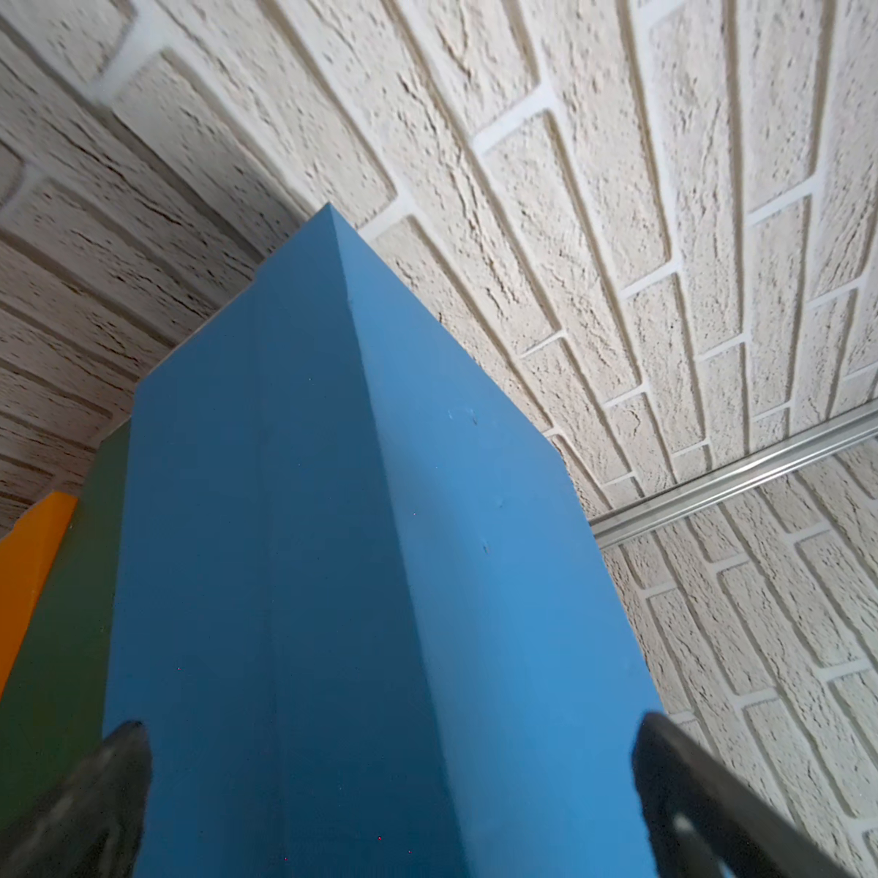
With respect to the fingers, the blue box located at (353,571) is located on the left.
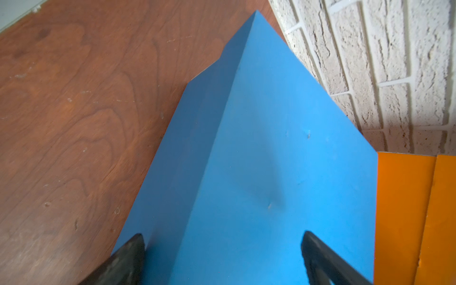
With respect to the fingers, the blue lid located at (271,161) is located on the right.
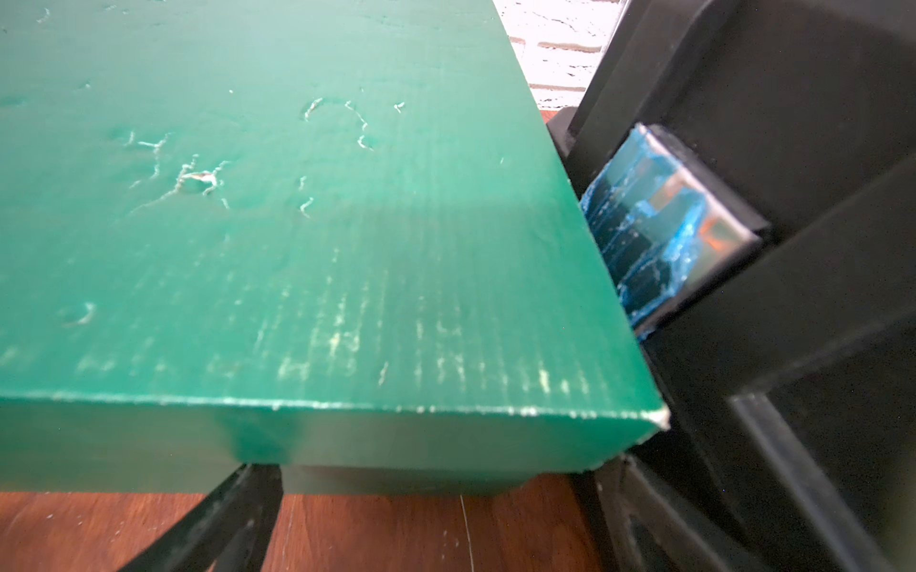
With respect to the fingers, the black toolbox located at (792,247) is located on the right.
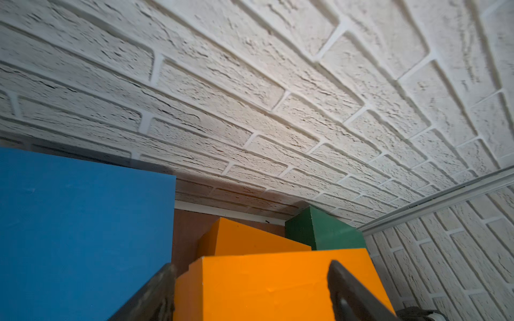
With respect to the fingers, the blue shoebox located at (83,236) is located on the left.
